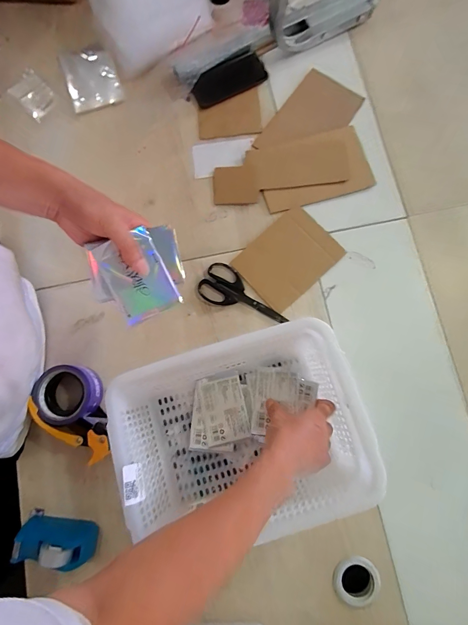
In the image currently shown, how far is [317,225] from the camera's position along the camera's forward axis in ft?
2.12

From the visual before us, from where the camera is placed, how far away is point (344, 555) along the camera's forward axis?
1.795 ft

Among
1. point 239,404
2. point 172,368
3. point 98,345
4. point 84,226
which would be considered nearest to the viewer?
point 84,226

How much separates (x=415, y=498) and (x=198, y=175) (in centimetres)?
70.7

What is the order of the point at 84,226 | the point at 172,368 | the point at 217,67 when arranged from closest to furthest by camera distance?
the point at 84,226 → the point at 172,368 → the point at 217,67

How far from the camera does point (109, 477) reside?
572 millimetres

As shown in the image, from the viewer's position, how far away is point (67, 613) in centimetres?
24.3

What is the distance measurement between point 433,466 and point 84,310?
2.205ft

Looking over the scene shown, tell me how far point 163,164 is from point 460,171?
0.62 m

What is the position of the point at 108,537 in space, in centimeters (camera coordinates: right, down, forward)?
(-20.8, 37.2, 54.3)

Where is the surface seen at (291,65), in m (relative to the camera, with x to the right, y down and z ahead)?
(0.125, -0.541, 0.718)

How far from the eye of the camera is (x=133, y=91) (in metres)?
0.71

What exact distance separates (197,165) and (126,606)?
26.55 inches

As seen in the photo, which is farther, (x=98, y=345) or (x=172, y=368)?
(x=98, y=345)

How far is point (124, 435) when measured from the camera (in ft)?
1.58

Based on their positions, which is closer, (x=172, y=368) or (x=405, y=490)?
(x=172, y=368)

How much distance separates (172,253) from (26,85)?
2.071ft

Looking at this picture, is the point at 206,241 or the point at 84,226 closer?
the point at 84,226

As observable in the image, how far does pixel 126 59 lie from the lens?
2.328 ft

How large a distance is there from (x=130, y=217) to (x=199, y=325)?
0.27 metres

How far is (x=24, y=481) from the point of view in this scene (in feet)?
1.86

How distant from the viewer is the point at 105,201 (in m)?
0.40

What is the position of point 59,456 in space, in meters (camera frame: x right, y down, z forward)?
(-0.308, 0.253, 0.579)
